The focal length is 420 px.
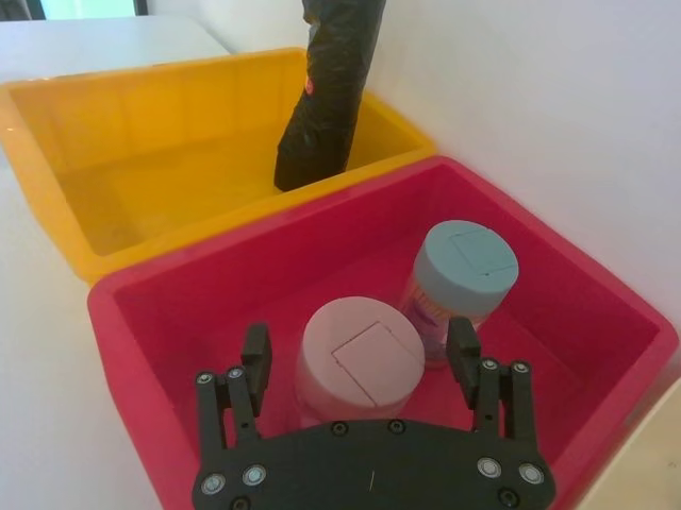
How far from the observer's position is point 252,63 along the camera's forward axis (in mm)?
345

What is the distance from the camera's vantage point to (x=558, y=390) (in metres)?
0.25

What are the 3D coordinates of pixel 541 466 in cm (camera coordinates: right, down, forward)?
(4.8, 5.2, 10.0)

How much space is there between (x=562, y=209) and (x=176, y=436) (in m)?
0.24

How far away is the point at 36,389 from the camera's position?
0.21m

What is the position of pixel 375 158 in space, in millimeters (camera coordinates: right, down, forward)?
(26, -78, 339)

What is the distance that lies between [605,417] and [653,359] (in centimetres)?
5.1

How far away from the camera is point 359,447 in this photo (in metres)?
0.11

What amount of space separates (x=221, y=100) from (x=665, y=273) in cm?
33.3

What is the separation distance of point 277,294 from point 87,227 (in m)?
0.14

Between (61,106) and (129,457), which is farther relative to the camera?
(61,106)

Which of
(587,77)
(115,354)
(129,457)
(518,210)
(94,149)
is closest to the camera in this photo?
(115,354)

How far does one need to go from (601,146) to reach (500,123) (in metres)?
0.06

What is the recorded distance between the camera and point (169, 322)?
211 mm

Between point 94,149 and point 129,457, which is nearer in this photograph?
point 129,457

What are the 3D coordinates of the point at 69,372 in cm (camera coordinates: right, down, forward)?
(-14.3, 6.2, 21.8)

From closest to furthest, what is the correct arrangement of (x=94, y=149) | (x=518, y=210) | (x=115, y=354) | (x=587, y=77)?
(x=115, y=354) < (x=587, y=77) < (x=518, y=210) < (x=94, y=149)

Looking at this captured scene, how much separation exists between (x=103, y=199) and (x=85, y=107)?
0.06 meters

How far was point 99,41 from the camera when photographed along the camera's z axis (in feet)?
1.50

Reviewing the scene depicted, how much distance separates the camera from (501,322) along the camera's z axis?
10.95 inches

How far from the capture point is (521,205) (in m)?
0.27

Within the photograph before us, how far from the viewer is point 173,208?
1.012 feet
